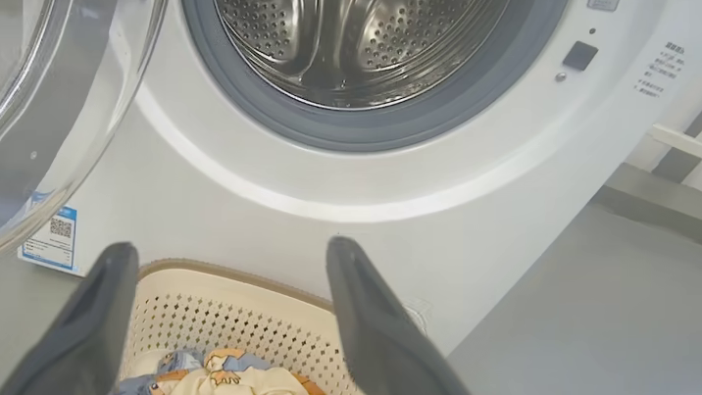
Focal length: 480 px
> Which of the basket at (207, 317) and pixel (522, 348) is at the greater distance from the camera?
pixel (522, 348)
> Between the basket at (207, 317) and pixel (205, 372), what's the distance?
7.6 centimetres
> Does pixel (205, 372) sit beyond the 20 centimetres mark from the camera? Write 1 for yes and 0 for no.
1
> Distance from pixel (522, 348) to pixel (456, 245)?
37.8 centimetres
